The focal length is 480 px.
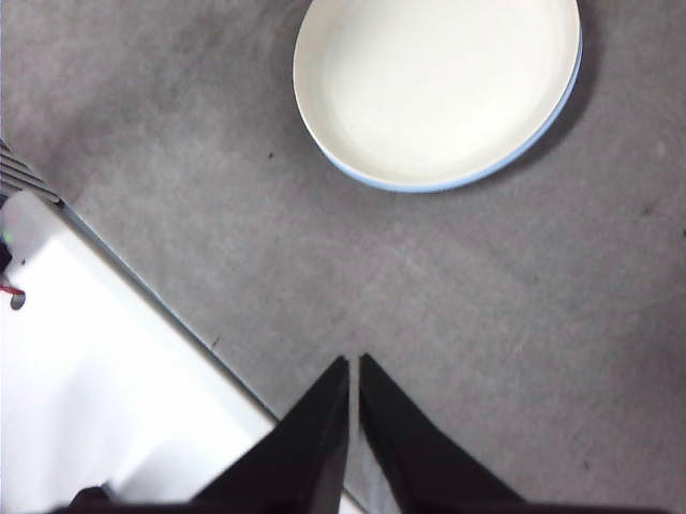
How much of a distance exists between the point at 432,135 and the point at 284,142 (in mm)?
127

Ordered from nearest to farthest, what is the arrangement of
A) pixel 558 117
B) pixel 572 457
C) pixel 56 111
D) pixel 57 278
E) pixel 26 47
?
pixel 572 457 < pixel 558 117 < pixel 57 278 < pixel 56 111 < pixel 26 47

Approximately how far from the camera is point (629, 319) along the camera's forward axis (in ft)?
0.937

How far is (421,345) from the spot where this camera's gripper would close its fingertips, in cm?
20.8

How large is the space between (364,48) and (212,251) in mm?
207

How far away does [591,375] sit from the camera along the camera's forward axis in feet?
0.938

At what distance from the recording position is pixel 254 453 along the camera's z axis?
0.079 metres

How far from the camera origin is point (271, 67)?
42.8cm

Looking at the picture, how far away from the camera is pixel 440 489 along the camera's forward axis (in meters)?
0.068

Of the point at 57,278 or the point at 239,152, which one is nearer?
the point at 239,152

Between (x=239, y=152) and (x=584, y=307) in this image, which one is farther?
(x=239, y=152)

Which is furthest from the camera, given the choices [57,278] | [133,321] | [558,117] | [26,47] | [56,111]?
[26,47]

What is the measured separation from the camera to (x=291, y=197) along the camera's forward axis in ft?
1.277

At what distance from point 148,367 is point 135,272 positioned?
8.6 cm

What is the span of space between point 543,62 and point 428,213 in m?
0.128

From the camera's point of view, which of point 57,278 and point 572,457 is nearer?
point 572,457

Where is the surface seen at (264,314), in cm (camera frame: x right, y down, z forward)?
(-6.7, 4.5, 37.0)

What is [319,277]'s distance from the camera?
36.3cm

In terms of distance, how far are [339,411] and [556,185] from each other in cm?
27.3

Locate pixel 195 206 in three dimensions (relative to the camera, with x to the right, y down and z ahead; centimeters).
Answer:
(-13.5, -4.3, 41.9)

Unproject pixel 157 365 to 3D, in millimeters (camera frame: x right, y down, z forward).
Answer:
(-155, 88, 387)

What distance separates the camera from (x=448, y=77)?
358 mm

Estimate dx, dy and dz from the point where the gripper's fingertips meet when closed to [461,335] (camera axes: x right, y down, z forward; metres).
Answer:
(0.071, 0.023, 0.193)

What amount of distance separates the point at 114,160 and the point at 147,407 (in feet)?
0.779

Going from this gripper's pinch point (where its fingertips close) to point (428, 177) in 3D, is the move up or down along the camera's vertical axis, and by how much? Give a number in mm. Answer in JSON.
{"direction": "up", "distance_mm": 85}

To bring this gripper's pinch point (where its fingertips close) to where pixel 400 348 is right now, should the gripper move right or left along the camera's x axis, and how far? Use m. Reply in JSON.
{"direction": "right", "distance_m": 0.032}

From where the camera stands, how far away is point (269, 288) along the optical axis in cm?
37.4
